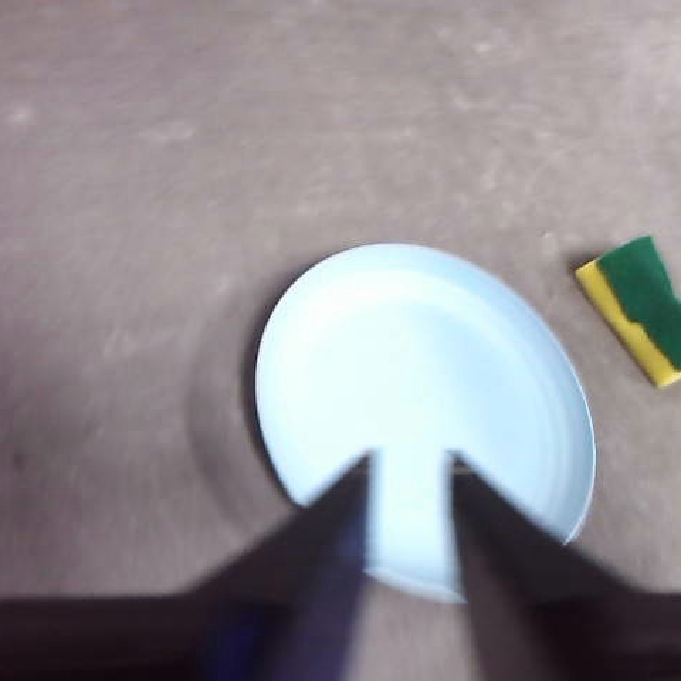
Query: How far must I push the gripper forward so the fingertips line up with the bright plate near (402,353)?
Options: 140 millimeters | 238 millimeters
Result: 238 millimeters
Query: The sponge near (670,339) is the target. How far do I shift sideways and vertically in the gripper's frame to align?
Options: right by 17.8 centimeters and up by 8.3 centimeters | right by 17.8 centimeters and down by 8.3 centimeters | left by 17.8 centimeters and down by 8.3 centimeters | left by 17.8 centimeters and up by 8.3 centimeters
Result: right by 17.8 centimeters and down by 8.3 centimeters
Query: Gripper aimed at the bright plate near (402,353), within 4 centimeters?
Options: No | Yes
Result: No
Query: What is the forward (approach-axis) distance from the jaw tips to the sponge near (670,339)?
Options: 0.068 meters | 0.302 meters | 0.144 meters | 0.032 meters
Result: 0.302 meters
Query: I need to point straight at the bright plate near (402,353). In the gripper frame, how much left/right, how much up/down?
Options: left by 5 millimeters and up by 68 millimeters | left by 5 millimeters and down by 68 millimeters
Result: left by 5 millimeters and down by 68 millimeters
